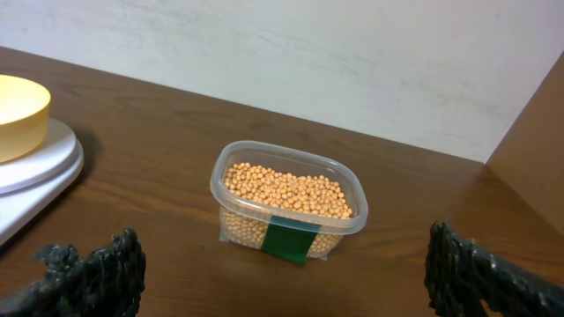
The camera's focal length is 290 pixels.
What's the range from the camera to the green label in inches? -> 10.9
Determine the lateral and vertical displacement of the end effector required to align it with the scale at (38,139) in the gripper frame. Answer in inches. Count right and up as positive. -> -9.1, -1.0
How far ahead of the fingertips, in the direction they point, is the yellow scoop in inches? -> 9.1
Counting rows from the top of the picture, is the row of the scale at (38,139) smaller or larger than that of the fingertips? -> smaller
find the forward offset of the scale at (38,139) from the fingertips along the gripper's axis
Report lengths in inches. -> 7.1
